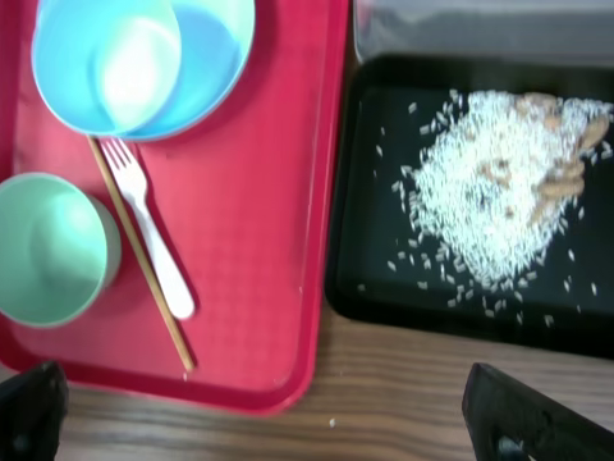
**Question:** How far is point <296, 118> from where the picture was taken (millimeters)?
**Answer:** 331 mm

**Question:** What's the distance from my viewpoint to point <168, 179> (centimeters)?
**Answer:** 33.9 cm

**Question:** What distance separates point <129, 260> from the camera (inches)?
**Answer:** 13.5 in

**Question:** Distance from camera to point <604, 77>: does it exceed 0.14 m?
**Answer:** Yes

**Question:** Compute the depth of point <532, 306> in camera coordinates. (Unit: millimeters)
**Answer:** 327 mm

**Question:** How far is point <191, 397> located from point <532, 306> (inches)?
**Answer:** 10.8 in

